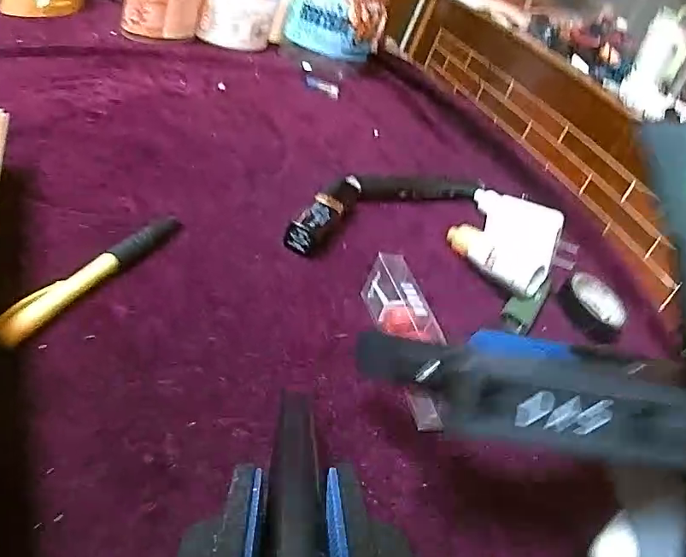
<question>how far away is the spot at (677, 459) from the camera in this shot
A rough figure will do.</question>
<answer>around 11 cm</answer>
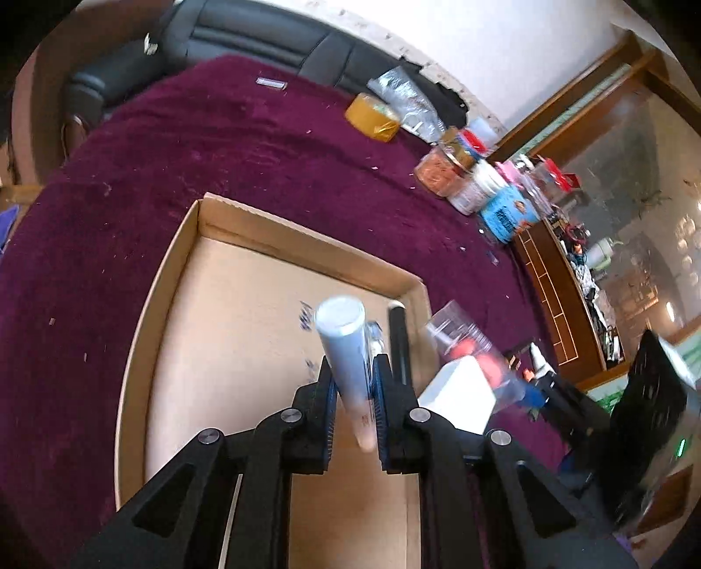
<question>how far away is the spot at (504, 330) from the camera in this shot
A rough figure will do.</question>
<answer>around 39 cm</answer>
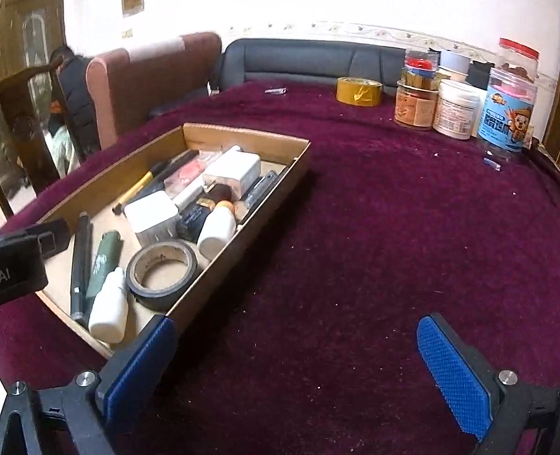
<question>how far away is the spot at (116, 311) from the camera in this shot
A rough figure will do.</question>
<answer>around 17 cm</answer>
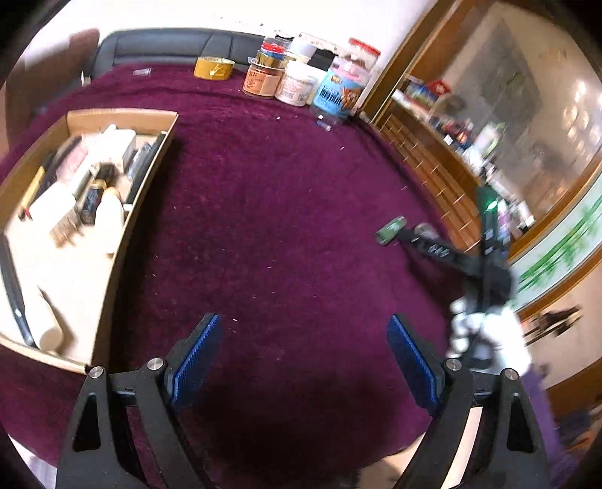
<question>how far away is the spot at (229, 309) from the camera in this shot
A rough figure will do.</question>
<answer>around 17 cm</answer>
